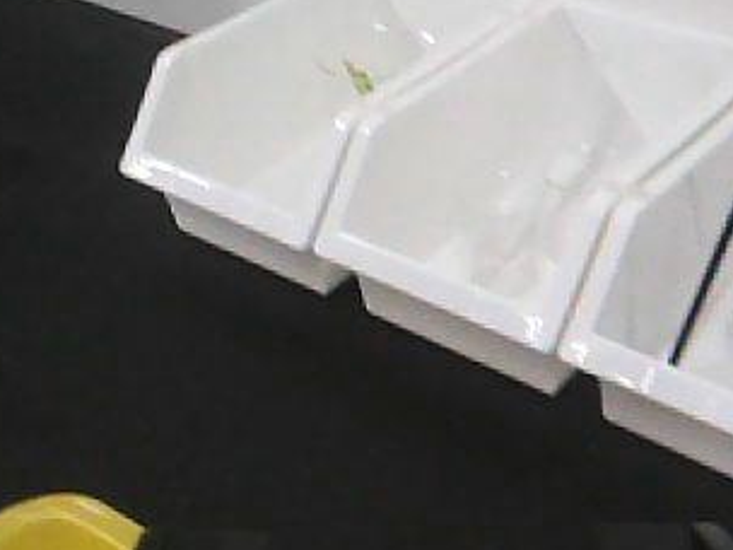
<question>what is the distance from camera to the point at column 27, row 129 minus the distance to the point at column 712, row 220
A rough figure will do. Tell me briefly.</question>
<answer>Close to 12 inches.</answer>
<question>what is the distance from camera to the point at column 49, row 399 minus the distance to the point at column 695, row 519
A rough figure will do. Tell me briefly.</question>
<answer>Close to 5 inches.</answer>
<question>Which lies at the greater depth: the point at column 447, row 375 or the point at column 673, row 493? Answer in a sentence.</question>
<answer>The point at column 447, row 375 is more distant.</answer>
<question>Please estimate how far the point at column 49, row 399 lies from the point at column 673, row 493. A rough figure will do. Tell me briefly.</question>
<answer>Roughly 13 inches in a straight line.</answer>
